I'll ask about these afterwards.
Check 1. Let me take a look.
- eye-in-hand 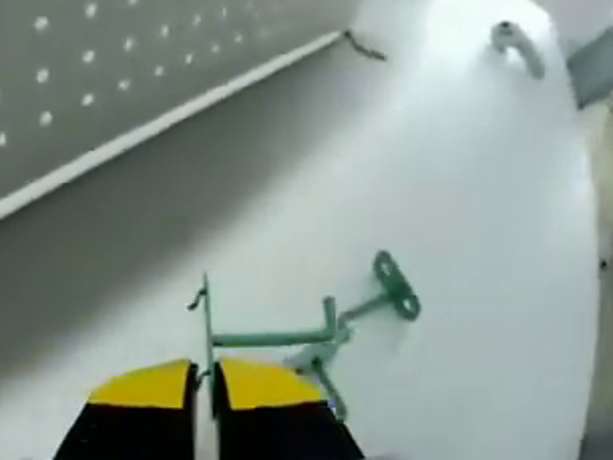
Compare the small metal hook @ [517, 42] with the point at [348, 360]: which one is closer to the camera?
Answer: The point at [348, 360].
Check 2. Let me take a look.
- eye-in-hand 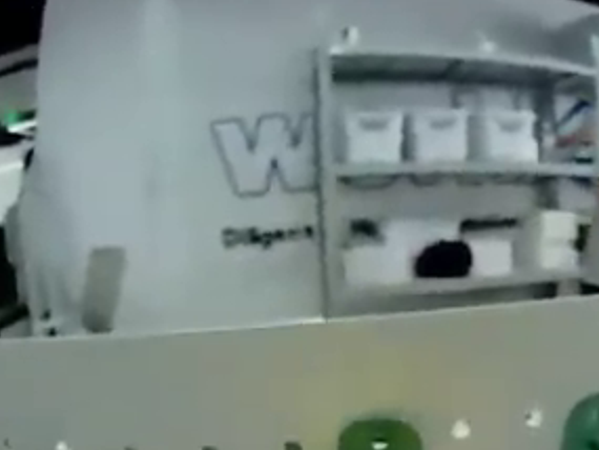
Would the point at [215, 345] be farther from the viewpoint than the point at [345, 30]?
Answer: No.
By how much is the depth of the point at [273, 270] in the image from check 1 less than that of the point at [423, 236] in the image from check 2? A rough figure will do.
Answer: 210 cm.
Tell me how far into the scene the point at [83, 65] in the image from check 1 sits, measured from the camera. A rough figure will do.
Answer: Around 17 cm.
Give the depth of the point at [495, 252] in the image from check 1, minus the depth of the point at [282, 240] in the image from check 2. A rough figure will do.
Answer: -230 cm.
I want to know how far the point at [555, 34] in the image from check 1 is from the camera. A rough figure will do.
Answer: Around 114 cm.
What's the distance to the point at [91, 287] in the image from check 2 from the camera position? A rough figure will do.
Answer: Around 197 cm.
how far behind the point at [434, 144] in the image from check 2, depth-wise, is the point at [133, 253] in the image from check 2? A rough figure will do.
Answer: Around 44 cm.
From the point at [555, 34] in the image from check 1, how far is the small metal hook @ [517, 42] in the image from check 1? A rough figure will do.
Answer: Around 72 cm.
